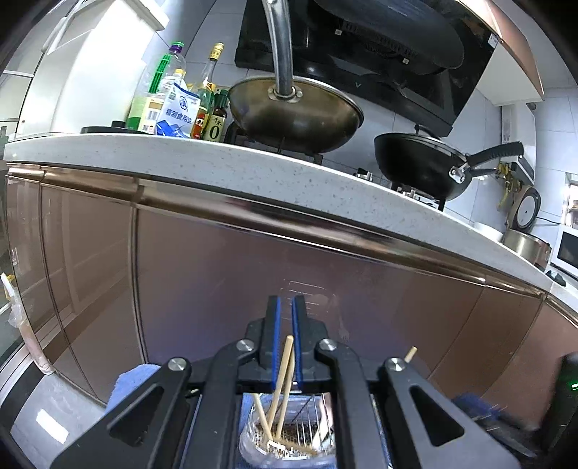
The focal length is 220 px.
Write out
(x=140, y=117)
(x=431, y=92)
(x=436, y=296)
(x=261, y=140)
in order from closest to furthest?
(x=436, y=296) < (x=140, y=117) < (x=261, y=140) < (x=431, y=92)

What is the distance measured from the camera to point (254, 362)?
7.3cm

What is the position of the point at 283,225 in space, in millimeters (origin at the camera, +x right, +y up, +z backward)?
(-3, 17, -226)

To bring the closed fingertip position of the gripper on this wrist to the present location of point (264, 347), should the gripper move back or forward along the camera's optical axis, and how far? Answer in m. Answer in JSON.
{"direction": "back", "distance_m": 0.053}

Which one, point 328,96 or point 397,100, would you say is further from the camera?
point 397,100

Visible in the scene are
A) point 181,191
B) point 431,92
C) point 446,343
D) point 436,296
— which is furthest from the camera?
point 431,92

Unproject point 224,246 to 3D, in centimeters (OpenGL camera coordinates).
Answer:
(-6.6, -0.5, -23.1)

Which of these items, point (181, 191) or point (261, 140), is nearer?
point (181, 191)

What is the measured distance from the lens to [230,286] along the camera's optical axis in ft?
0.806

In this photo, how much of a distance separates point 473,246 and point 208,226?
35.4 centimetres

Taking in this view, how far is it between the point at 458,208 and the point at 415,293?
2.840 ft

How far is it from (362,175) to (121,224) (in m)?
0.371

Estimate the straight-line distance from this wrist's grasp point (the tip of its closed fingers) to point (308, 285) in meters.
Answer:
0.122

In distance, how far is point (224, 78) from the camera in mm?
621

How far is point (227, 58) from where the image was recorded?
0.592 metres

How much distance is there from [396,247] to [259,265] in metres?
0.160

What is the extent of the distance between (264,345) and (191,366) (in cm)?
3.0

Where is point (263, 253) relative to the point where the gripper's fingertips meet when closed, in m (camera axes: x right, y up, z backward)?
(-0.023, 0.023, -0.104)

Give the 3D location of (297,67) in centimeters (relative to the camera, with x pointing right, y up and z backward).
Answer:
(4.0, 60.1, -58.3)

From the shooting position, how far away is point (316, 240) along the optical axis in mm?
232

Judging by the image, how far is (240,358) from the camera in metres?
0.071

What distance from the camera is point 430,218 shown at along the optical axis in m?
0.222

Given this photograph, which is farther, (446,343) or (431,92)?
(431,92)

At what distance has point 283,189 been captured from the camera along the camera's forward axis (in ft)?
0.684

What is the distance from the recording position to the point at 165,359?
0.930 ft

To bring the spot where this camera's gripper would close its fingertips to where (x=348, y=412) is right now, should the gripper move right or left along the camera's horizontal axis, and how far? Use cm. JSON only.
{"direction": "right", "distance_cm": 1.7}

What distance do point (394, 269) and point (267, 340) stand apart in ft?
0.714
